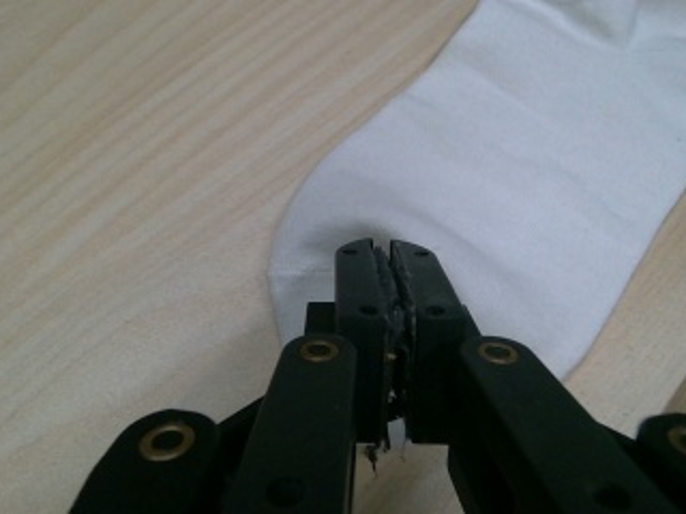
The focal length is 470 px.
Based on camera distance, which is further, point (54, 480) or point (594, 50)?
point (594, 50)

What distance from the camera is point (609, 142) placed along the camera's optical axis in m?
0.139

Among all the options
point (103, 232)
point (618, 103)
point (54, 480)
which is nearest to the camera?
point (54, 480)

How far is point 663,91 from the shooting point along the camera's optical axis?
147 millimetres

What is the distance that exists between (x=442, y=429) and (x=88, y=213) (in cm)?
10.5

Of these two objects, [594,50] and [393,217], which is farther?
[594,50]

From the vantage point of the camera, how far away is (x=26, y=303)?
0.376ft

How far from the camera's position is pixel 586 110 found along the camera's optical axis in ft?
0.469

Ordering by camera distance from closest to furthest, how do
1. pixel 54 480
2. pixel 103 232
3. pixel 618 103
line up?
1. pixel 54 480
2. pixel 103 232
3. pixel 618 103

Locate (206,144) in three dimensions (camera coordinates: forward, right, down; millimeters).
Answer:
(134, -39, -32)

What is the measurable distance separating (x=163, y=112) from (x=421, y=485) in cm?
12.2

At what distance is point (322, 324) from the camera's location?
0.278 feet

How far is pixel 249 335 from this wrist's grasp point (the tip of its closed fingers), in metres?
0.034

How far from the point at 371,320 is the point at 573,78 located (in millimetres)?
121

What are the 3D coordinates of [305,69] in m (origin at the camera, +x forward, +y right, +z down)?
(0.145, -0.012, -0.059)

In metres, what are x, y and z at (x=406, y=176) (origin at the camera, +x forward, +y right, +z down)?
(0.132, 0.018, -0.023)

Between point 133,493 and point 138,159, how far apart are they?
0.103 metres

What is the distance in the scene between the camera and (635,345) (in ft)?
0.380

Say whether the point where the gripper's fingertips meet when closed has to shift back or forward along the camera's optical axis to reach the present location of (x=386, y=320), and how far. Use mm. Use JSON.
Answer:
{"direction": "back", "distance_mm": 38}

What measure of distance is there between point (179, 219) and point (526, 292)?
93mm

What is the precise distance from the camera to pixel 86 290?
4.58 inches

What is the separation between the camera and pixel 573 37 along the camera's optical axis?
15.4 centimetres

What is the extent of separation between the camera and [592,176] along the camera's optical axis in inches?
5.27

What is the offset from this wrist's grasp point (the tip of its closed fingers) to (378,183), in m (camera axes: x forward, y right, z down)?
(0.017, 0.000, -0.028)

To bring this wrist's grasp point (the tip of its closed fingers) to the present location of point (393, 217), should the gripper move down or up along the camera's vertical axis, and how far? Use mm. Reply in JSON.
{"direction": "up", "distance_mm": 18}

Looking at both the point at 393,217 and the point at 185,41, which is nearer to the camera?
the point at 393,217
